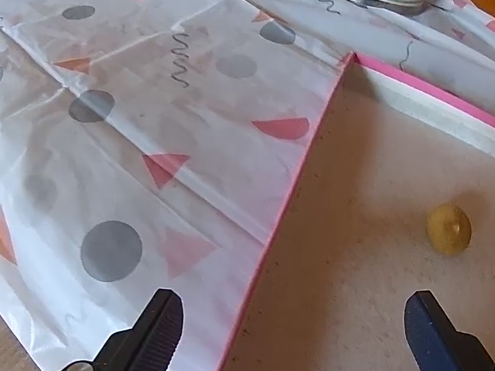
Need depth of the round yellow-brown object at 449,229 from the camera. About 19.2 centimeters.
